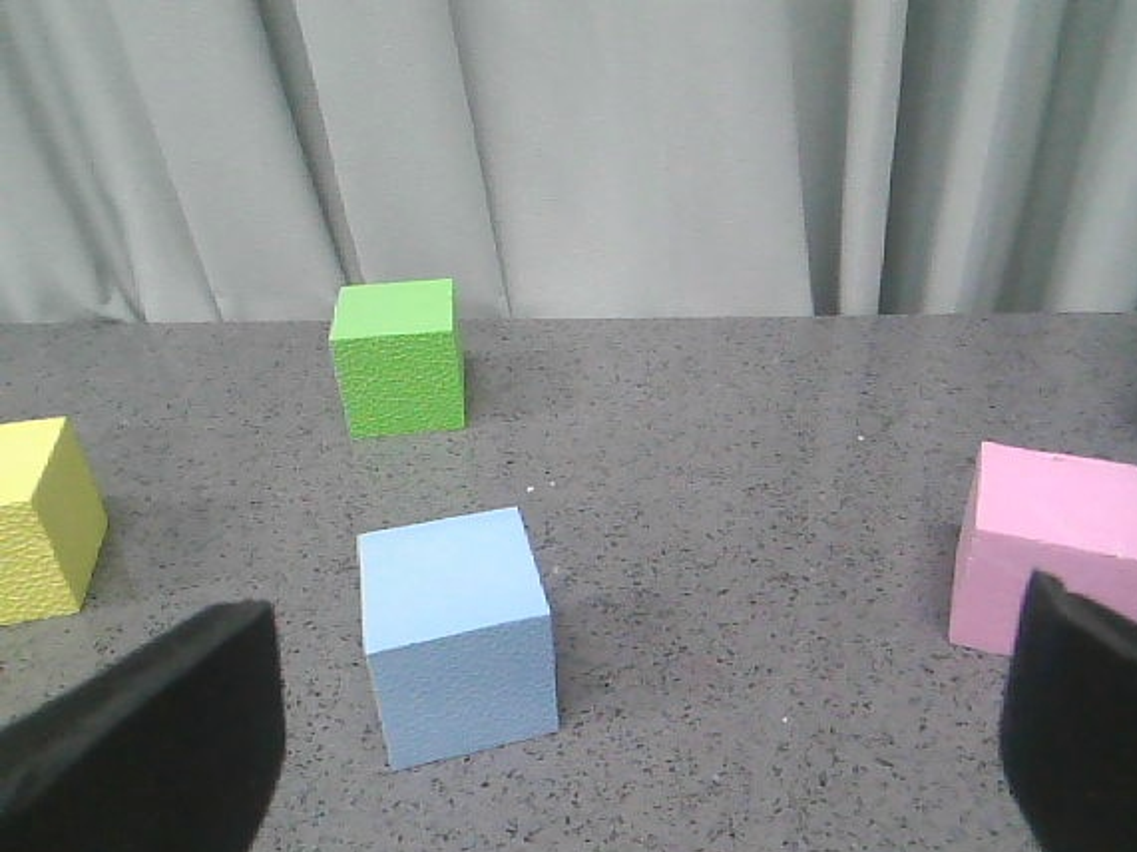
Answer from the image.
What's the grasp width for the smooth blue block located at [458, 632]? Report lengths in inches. Roughly 2.3 in.
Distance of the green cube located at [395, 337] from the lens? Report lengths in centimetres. Estimated at 48.9 cm.
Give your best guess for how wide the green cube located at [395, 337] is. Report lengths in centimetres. About 6.3 cm across.
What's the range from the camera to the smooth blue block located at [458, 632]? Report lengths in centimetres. The depth is 31.8 cm.
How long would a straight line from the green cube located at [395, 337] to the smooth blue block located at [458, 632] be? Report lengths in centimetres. Best guess: 21.4 cm.
